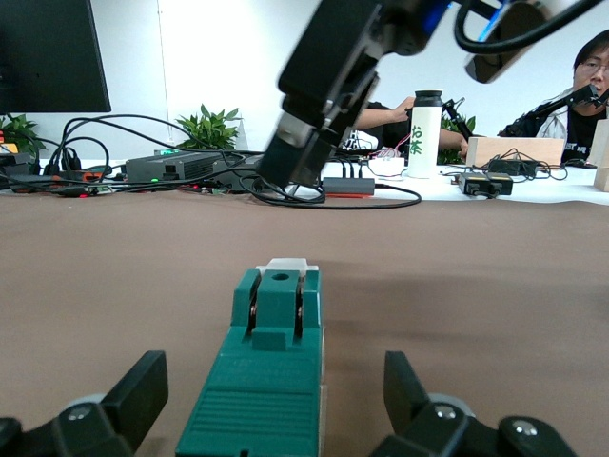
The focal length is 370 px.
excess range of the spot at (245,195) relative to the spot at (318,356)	49.1 centimeters.
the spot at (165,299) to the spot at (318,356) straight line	16.1 centimeters.
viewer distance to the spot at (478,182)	72.1 centimeters.
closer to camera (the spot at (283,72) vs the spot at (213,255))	The spot at (283,72).
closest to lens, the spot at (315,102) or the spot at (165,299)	The spot at (315,102).
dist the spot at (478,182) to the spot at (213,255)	57.3 centimeters.
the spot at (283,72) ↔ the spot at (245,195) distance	44.9 centimeters.
